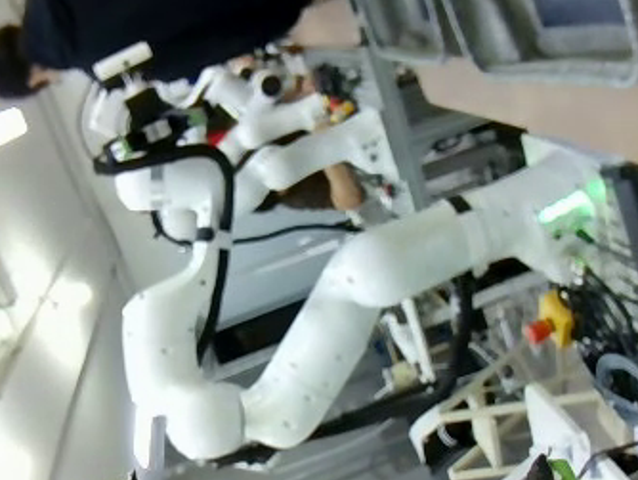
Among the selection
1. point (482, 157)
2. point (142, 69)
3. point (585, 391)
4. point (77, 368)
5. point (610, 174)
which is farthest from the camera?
point (77, 368)

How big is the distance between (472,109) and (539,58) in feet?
1.057

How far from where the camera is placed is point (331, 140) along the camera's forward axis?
2221mm

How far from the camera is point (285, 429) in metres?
0.958

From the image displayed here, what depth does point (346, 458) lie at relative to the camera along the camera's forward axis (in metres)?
4.296

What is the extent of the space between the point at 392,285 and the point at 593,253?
0.307m

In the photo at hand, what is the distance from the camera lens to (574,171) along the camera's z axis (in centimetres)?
99.5

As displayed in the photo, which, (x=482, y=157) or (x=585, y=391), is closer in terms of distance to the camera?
(x=585, y=391)

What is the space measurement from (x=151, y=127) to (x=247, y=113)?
1.232 meters

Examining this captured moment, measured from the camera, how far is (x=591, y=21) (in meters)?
0.562

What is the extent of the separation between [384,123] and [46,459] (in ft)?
7.477

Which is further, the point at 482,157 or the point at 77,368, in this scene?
the point at 77,368

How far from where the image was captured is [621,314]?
98.3 cm

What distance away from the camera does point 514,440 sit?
259.8cm

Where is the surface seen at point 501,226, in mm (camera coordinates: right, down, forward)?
(265, -22, 994)

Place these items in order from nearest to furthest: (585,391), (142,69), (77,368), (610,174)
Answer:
(610,174)
(142,69)
(585,391)
(77,368)

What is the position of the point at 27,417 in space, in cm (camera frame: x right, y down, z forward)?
(-138.5, 82.5, 304.4)

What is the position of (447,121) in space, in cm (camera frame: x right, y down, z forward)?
(40.1, -37.3, 213.8)

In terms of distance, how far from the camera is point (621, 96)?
58.1cm

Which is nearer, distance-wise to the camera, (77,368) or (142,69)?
(142,69)

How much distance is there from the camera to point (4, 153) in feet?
13.204

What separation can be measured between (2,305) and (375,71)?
2.308 m

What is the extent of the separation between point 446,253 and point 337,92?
1596mm
